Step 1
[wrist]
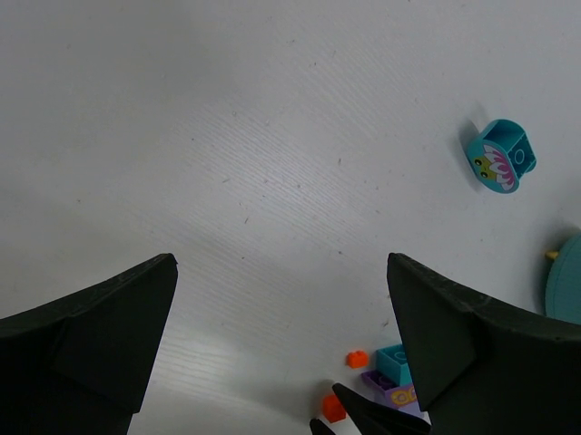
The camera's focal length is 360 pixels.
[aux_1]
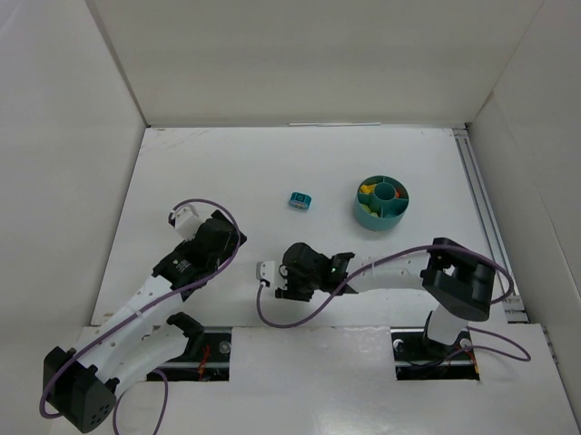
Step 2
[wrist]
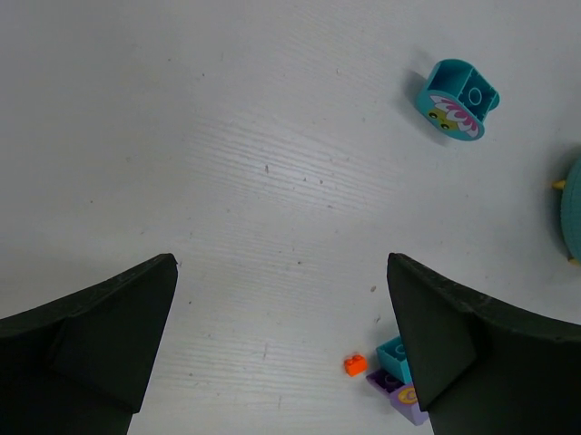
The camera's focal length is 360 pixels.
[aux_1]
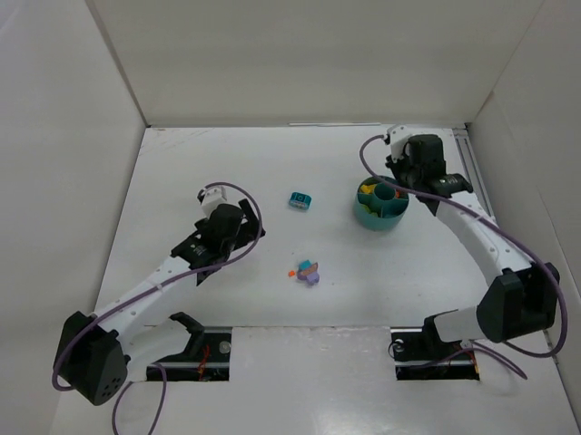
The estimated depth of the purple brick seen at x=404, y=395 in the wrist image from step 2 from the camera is 27.0 centimetres.
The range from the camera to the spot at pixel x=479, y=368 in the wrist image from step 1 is 7.7 centimetres.
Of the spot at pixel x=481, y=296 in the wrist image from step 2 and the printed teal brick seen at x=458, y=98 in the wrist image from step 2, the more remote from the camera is the printed teal brick seen at x=458, y=98 in the wrist image from step 2.
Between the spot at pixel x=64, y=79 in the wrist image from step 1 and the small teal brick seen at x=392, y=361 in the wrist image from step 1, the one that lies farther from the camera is the small teal brick seen at x=392, y=361 in the wrist image from step 1.
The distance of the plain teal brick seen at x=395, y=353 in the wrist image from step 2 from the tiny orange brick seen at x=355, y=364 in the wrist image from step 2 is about 3.4 centimetres.
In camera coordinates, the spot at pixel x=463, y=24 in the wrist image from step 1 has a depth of 31.8 centimetres.
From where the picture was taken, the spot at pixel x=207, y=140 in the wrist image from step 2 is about 23.5 centimetres away.
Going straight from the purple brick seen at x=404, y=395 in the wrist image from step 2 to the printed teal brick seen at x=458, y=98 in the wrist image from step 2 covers 23.2 centimetres.
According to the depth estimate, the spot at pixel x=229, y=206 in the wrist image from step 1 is 24.4 centimetres from the camera.
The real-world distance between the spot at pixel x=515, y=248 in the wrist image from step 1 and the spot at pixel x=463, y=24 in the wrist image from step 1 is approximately 24.0 centimetres.
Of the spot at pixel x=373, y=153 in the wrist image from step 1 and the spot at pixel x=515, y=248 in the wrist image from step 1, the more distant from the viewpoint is the spot at pixel x=515, y=248 in the wrist image from step 1.
